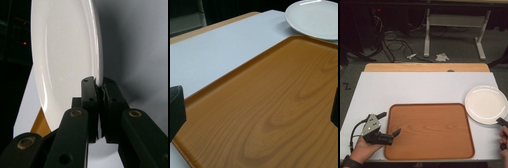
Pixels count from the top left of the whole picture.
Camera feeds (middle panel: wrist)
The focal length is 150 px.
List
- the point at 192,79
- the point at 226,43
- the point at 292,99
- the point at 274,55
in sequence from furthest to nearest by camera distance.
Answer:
1. the point at 226,43
2. the point at 274,55
3. the point at 192,79
4. the point at 292,99

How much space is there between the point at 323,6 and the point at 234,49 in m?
0.334

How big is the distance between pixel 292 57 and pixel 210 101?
0.668 feet

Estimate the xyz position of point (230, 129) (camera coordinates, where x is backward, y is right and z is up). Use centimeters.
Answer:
(-19.8, -3.1, -6.0)

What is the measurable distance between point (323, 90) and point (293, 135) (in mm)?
109

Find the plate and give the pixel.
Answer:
(322, 18)

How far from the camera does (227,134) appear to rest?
0.191 metres

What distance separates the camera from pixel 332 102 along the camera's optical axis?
0.239 meters

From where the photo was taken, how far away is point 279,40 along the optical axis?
0.419 m

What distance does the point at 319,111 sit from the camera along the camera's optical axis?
0.224m

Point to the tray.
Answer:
[291,101]

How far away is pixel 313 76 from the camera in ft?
0.948

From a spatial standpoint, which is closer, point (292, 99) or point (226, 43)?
point (292, 99)

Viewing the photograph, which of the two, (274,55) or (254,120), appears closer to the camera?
(254,120)

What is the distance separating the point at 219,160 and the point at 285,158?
0.073m

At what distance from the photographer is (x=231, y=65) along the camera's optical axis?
12.63 inches

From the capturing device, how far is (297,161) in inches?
6.66

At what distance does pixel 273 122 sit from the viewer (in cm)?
20.8

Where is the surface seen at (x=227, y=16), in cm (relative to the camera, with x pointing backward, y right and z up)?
(-159.8, -28.2, 71.9)
